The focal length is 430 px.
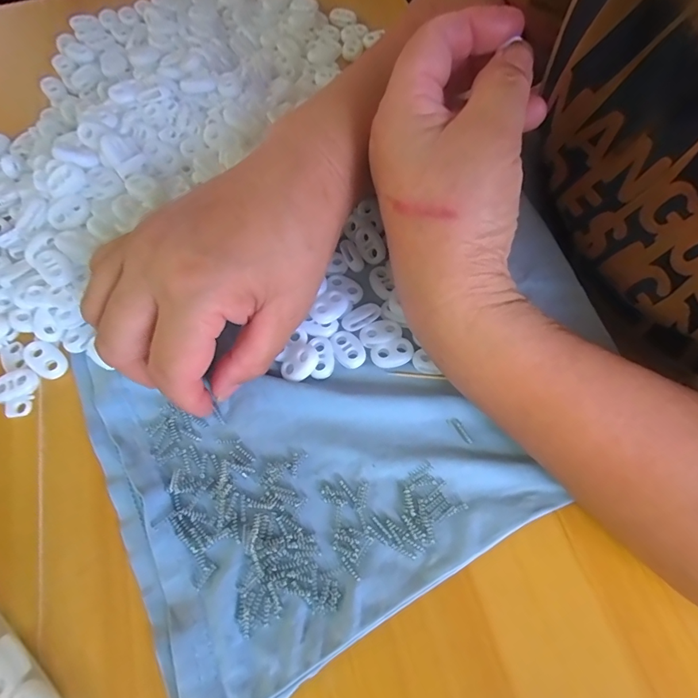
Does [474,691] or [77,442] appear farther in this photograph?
[77,442]

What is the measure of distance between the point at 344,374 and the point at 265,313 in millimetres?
59

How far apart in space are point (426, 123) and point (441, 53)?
3.3 centimetres

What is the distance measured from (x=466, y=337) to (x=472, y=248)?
0.106 feet

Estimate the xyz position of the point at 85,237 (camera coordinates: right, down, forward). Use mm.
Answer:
(-137, -58, 221)

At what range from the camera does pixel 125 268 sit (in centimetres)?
17.1

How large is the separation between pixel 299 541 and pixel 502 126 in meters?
0.188

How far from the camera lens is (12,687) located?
16.3 centimetres

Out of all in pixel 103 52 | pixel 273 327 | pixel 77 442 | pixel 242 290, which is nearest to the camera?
pixel 242 290

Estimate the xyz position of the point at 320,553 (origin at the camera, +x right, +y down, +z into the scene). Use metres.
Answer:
(-0.012, 0.089, 0.186)

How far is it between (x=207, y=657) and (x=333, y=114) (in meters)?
0.235

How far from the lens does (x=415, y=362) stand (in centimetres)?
21.8

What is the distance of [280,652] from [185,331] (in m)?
0.133

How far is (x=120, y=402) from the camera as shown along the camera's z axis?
0.696 ft

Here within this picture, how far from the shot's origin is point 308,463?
0.202 metres

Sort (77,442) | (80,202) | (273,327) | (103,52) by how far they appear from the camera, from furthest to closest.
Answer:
(103,52), (80,202), (77,442), (273,327)

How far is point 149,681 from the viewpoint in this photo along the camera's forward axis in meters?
0.169

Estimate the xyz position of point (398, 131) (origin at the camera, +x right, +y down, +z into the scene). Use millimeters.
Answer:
(19, -85, 167)

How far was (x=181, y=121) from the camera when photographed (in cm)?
25.6

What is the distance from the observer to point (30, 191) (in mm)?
243

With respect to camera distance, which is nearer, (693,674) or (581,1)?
(693,674)

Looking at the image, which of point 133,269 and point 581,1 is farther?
point 581,1

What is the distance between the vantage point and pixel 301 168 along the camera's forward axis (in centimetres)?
17.5
